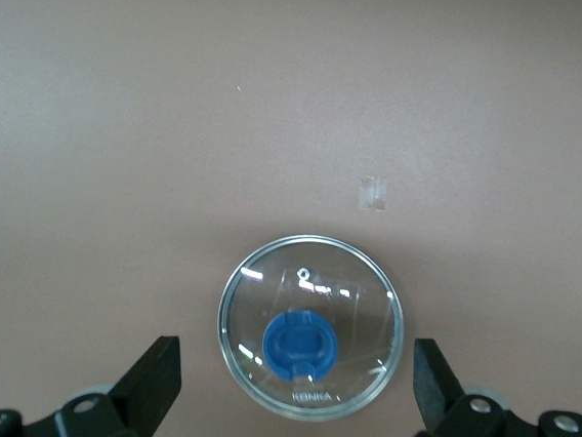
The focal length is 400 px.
Q1. how about the small pale scrap at column 374, row 186, up or down from the gripper's centerline in the gripper cam? Answer in a sentence.
A1. Nudge it up.

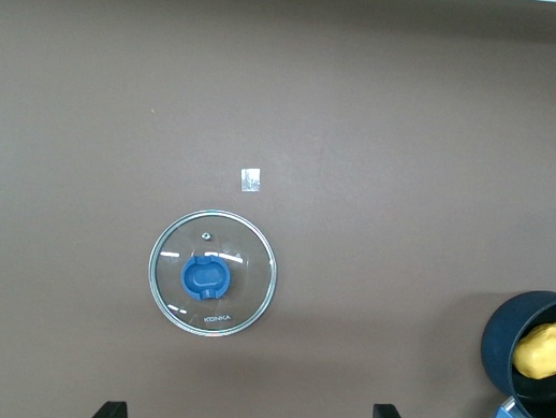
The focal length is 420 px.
Q2. how about the small pale scrap at column 249, row 174, up or down from the gripper's centerline in the gripper cam? Answer in a sentence.
A2. Nudge it up.

